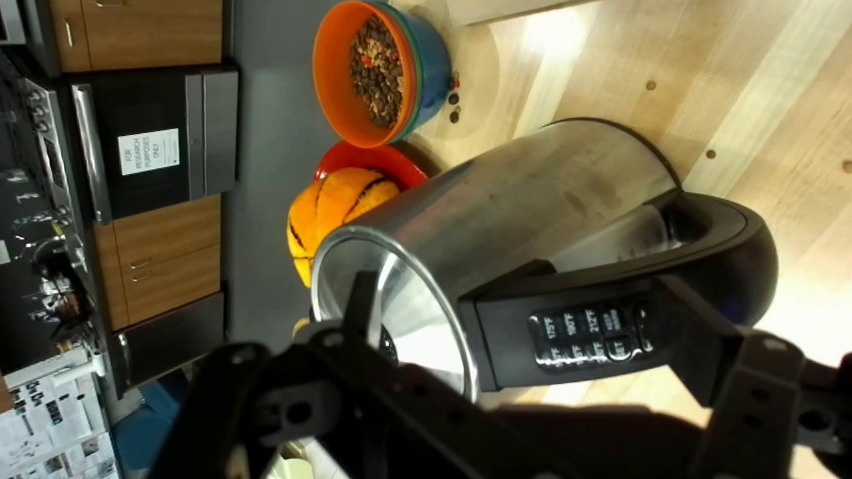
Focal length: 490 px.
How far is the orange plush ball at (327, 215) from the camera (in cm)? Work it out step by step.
True span: about 12.1 cm
Opposite edges: (291, 254), (371, 170)
Span in pixels = sqrt((371 - 291)^2 + (254 - 170)^2) = 116 px
Depth = focal length * true span / span in pixels = 490 * 12.1 / 116 = 51.1 cm
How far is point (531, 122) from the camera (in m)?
0.405
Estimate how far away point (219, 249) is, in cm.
369.0
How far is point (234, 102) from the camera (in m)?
3.085
